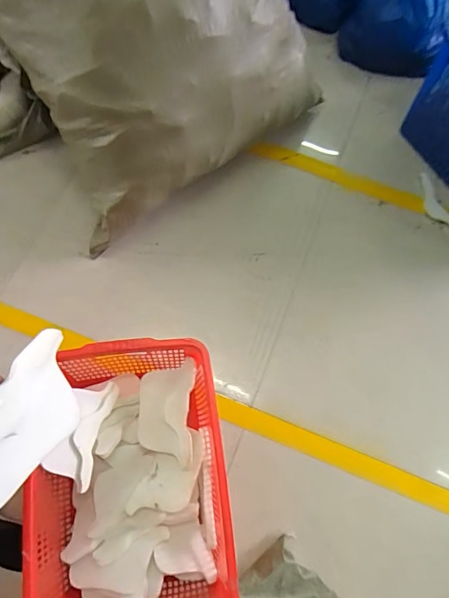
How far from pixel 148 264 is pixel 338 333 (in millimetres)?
600

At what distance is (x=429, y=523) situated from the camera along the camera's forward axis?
1081 mm

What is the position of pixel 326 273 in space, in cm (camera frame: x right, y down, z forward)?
(30.7, -7.6, 127.9)

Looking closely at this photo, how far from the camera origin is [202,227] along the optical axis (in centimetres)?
130.6

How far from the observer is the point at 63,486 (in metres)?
0.97

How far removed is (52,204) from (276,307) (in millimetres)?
757

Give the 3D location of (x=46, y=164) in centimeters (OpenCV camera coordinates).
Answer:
(-55.9, -42.2, 127.1)

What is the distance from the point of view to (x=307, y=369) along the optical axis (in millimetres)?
1245

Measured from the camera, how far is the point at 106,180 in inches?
41.86

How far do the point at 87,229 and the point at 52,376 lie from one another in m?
0.76

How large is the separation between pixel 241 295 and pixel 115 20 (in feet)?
2.47

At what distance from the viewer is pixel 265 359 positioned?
1233mm

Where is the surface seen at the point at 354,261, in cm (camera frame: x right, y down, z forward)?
(39.7, -11.4, 129.9)

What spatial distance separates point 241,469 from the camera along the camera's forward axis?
3.566 ft

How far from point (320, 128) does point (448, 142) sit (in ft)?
1.34

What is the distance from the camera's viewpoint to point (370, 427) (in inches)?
47.95

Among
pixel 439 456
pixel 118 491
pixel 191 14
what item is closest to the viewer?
pixel 191 14

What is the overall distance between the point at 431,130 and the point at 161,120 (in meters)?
0.90

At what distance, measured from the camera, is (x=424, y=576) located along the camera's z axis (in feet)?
3.48

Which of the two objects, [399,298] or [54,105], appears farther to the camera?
[399,298]

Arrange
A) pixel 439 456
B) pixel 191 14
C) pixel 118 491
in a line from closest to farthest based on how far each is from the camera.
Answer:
1. pixel 191 14
2. pixel 118 491
3. pixel 439 456

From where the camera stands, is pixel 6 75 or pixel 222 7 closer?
pixel 222 7

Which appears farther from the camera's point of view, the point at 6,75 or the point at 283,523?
the point at 6,75
